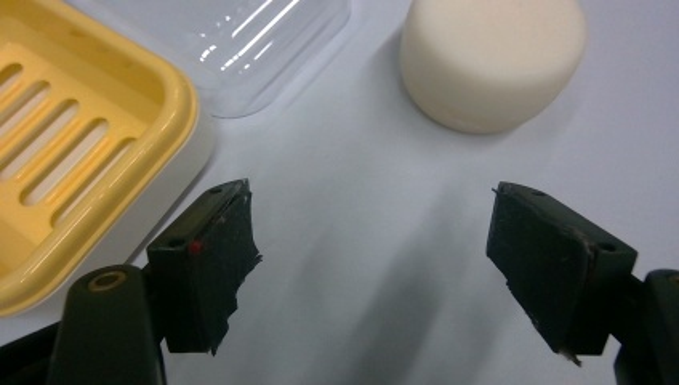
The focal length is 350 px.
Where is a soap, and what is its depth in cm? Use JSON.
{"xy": [494, 61], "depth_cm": 11.5}
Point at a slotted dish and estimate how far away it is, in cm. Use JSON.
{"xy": [80, 145], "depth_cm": 14.0}
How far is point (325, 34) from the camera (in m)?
0.17
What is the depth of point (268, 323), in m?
0.12
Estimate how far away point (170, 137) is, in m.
0.11
